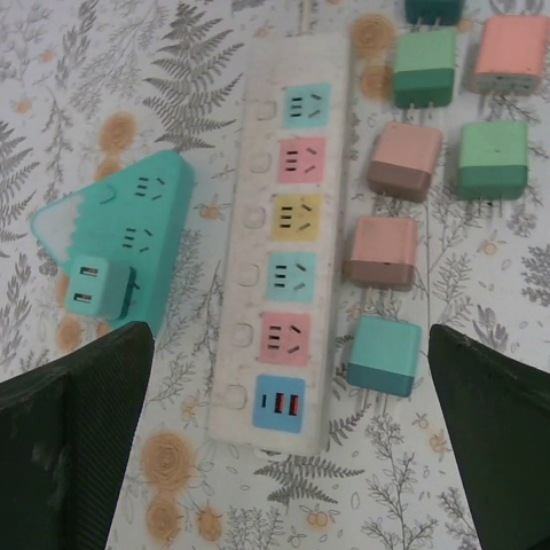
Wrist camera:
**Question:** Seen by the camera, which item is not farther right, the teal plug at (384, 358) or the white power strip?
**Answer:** the white power strip

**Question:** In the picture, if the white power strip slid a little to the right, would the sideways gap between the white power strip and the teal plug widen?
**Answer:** no

